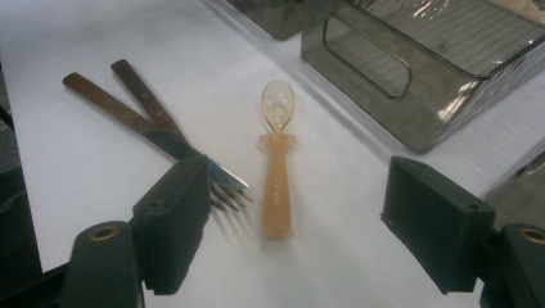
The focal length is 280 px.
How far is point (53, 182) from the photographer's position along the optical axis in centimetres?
20.1

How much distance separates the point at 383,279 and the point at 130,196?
0.172 meters

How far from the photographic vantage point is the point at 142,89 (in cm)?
24.3

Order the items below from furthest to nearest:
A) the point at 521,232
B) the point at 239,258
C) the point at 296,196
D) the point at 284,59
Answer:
the point at 284,59 > the point at 296,196 > the point at 239,258 > the point at 521,232

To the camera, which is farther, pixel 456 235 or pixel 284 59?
pixel 284 59

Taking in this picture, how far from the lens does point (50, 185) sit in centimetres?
19.9

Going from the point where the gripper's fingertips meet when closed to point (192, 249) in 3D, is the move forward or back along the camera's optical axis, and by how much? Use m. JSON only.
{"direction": "back", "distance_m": 0.031}

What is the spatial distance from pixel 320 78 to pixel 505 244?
0.719 feet

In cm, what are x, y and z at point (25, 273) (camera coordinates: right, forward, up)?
(-20.4, 23.0, -9.9)

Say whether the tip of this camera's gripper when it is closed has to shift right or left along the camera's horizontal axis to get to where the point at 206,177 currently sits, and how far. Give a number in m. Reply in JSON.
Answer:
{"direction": "left", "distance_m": 0.031}

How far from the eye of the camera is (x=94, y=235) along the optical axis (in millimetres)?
64

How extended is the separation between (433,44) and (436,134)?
0.485ft

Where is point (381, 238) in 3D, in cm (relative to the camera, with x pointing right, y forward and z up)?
(6.9, 17.6, -5.3)

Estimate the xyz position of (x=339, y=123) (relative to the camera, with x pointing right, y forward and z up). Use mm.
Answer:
(56, 230, 25)

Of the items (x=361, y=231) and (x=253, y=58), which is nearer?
(x=361, y=231)

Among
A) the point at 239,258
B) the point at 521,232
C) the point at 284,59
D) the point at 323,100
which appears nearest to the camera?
the point at 521,232

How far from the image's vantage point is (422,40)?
0.945ft

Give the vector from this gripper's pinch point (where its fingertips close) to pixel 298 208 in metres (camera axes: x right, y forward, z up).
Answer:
(0.009, 0.076, -0.030)

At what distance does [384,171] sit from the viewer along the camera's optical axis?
0.669 feet

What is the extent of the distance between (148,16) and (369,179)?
30.4 cm

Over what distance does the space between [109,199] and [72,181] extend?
0.115ft

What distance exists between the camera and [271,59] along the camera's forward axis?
276 millimetres

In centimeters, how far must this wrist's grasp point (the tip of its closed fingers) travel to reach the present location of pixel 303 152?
10.3

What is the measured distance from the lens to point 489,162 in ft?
0.679

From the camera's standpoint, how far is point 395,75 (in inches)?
10.17

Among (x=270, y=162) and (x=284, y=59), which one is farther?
(x=284, y=59)

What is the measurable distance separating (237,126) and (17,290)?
181mm
